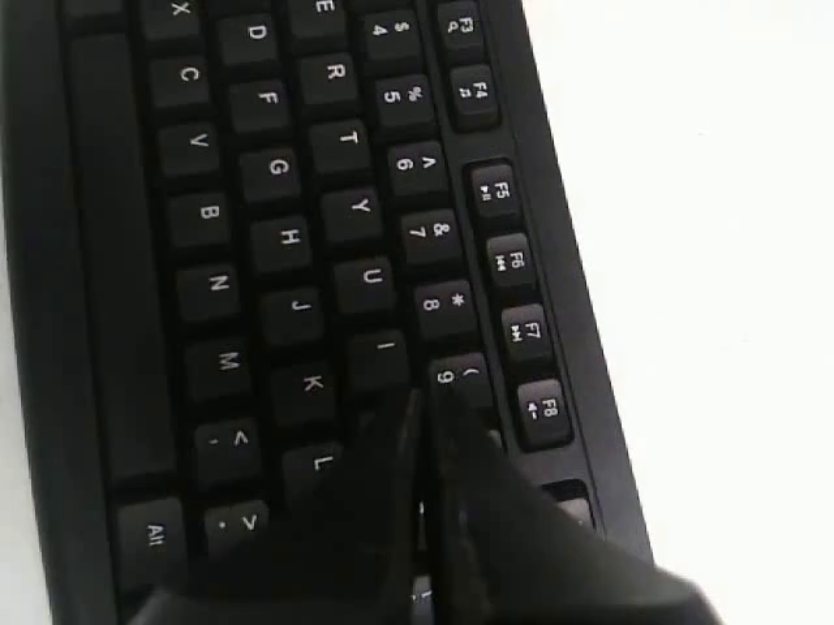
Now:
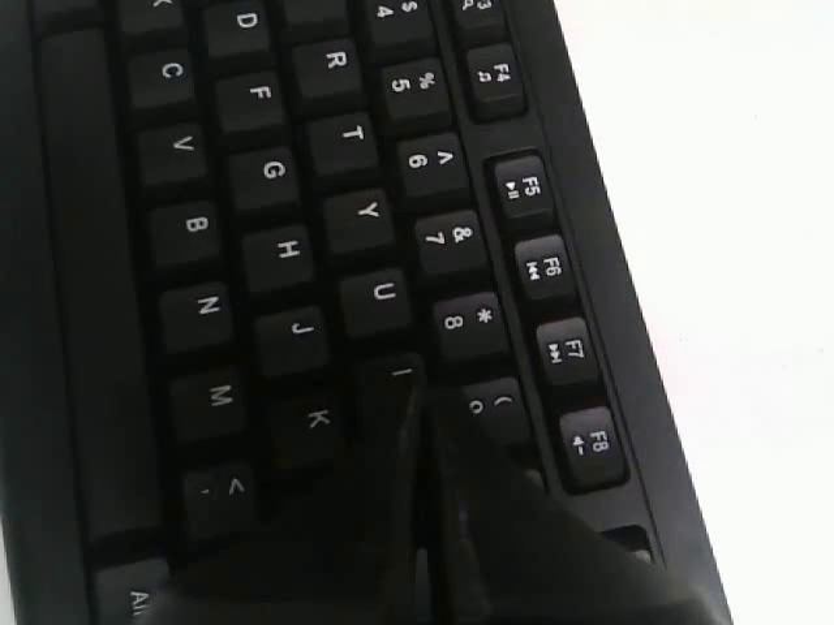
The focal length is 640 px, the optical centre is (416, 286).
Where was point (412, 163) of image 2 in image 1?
[400, 166]
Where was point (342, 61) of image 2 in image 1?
[341, 73]
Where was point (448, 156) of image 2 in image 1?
[431, 161]
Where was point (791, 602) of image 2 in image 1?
[708, 550]
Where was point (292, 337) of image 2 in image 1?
[292, 313]
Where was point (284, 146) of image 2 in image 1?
[289, 146]
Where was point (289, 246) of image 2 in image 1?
[291, 234]
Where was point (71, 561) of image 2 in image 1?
[94, 500]
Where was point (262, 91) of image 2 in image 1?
[270, 97]
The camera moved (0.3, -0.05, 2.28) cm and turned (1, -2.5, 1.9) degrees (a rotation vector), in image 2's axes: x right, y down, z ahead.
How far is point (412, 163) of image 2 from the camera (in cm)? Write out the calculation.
Same point in image 1: (400, 166)
Lens distortion: small
With the camera's turn undone = (400, 166) rotated by (-1, 2.5, -1.9) degrees = (424, 178)
Parallax in y = 178 − 163 = 15 px
Pixels from centre = 178 − 286 = -108 px
Depth = (focal length × move down − pixels from centre × move ahead) ÷ parallax = (640 × (-0.05) − (-108) × 2.28) ÷ 15 = (-32 − (-246.24)) ÷ 15 = 214.24 ÷ 15 = 14.3 cm
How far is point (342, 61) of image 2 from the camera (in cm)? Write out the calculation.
Same point in image 1: (341, 73)
Lens distortion: small
With the camera's turn undone = (341, 73) rotated by (-1, 2.5, -1.9) degrees = (363, 88)
Parallax in y = 88 − 61 = 27 px
Pixels from centre = 88 − 286 = -198 px
Depth = (focal length × move down − pixels from centre × move ahead) ÷ parallax = (640 × (-0.05) − (-198) × 2.28) ÷ 27 = (-32 − (-451.44)) ÷ 27 = 419.44 ÷ 27 = 15.5 cm
